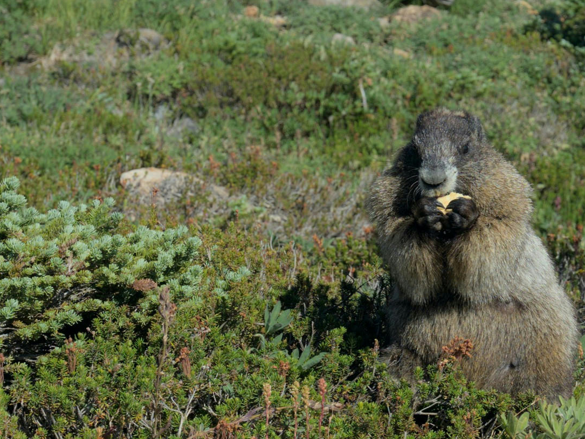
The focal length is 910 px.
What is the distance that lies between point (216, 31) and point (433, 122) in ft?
29.6

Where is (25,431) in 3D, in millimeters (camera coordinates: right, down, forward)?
(-1336, 1079, 4818)

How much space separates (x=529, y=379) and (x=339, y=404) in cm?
106

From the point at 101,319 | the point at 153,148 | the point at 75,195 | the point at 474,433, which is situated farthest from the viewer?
the point at 153,148

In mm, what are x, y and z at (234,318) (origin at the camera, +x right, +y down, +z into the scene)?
(-343, 605, 5640)

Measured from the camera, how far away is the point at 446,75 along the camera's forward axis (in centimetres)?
1194

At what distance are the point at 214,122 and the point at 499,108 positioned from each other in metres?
3.57

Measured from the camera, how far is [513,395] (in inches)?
191

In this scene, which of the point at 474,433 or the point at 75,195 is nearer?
the point at 474,433

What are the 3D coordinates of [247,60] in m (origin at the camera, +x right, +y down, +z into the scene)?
(-0.54, -2.04, 12.12)

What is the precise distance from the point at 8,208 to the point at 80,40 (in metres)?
8.19

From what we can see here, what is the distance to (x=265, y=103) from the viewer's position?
11124mm

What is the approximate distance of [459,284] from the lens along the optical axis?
4.86 meters

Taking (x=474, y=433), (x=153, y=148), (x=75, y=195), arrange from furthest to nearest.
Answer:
(x=153, y=148), (x=75, y=195), (x=474, y=433)

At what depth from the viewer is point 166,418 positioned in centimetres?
472

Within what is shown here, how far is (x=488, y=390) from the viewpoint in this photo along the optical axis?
187 inches

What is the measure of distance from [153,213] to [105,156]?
2.31 metres

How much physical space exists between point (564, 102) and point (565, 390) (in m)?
7.62

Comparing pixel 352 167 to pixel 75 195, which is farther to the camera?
pixel 352 167

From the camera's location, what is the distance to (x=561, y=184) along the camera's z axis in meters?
9.35

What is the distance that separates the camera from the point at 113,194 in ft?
27.9

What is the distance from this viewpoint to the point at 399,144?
10.6 m

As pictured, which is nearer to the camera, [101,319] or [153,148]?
[101,319]
